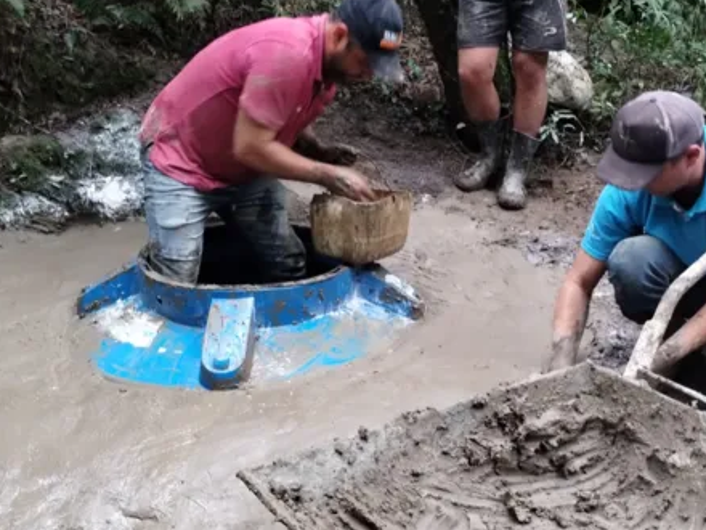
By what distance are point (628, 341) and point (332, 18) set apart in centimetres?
160

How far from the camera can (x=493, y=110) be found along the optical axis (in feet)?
16.1

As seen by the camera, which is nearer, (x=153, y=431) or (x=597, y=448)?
(x=597, y=448)

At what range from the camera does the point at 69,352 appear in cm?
360

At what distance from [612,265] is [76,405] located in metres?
1.77

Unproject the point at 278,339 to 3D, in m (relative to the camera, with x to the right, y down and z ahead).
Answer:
(-0.26, 0.26, 3.52)

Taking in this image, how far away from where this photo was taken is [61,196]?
4781mm

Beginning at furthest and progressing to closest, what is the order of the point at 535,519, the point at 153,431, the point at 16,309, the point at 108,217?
the point at 108,217, the point at 16,309, the point at 153,431, the point at 535,519

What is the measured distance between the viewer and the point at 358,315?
3694 millimetres

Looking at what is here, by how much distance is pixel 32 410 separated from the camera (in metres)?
3.27

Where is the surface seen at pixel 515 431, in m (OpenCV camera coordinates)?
(0.42, 0.43, 2.58)

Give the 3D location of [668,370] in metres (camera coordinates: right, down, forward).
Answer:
(0.97, 0.32, 3.04)

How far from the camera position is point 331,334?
358 centimetres

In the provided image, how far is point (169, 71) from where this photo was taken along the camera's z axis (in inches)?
219

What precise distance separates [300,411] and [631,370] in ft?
3.66

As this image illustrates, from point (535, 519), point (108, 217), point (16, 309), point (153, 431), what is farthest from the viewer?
point (108, 217)

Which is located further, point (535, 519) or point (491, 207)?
point (491, 207)

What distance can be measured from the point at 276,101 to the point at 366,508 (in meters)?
1.55

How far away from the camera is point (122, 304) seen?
12.3 feet

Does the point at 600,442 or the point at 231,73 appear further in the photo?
the point at 231,73

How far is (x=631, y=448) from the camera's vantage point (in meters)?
2.55

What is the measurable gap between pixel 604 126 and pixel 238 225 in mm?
2490

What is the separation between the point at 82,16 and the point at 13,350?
2469 mm
